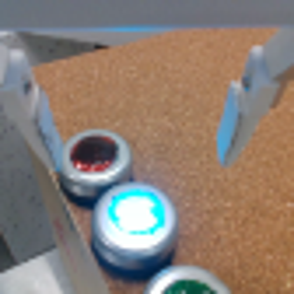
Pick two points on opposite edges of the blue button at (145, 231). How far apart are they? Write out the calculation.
Real size ~ 6.3 cm
Endpoints: (92, 231), (176, 231)
Size in the image = 176 - 92 = 84 px
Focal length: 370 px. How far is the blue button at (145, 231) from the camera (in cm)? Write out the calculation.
Depth = focal length * real size / size in the image = 370 * 6.3 / 84 = 27.8 cm
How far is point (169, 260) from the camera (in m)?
0.30
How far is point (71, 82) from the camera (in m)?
0.47
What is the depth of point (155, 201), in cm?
29.1
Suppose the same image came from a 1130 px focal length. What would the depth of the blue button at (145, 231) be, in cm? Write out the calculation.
Depth = focal length * real size / size in the image = 1130 * 6.3 / 84 = 84.8 cm
